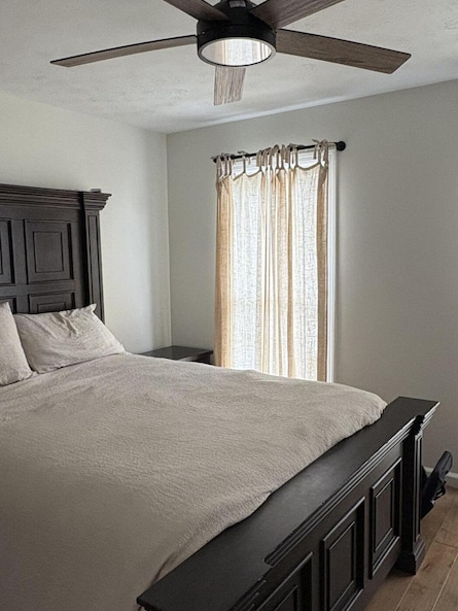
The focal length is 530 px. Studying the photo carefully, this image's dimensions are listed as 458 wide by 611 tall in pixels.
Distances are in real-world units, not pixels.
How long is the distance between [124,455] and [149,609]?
2.22ft

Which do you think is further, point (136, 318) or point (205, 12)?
point (136, 318)

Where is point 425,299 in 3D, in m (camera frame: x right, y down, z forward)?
(1.27, -0.04, 3.36)

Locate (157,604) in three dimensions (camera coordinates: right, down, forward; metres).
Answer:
(-0.16, 0.68, 1.20)

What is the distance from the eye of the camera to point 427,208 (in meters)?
3.31

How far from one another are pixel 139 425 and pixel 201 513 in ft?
2.50

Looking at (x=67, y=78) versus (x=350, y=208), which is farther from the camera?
(x=350, y=208)

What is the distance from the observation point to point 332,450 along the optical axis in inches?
81.7

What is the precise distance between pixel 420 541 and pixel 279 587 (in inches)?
53.5

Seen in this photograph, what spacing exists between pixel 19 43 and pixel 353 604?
290 cm

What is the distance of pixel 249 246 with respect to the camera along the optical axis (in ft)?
13.4

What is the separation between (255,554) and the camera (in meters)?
1.39

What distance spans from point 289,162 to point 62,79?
5.23 ft

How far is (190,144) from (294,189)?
115 cm

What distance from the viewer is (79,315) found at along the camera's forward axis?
3.57 metres

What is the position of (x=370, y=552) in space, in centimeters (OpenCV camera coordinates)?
(58, 101, 213)

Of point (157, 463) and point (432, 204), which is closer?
point (157, 463)

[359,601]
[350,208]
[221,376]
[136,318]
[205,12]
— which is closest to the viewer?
[205,12]

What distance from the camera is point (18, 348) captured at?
302cm

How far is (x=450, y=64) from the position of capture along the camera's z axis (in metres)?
2.91

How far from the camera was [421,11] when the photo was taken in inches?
89.2

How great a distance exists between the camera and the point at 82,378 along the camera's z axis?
9.67 feet

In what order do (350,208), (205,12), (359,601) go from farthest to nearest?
1. (350,208)
2. (359,601)
3. (205,12)
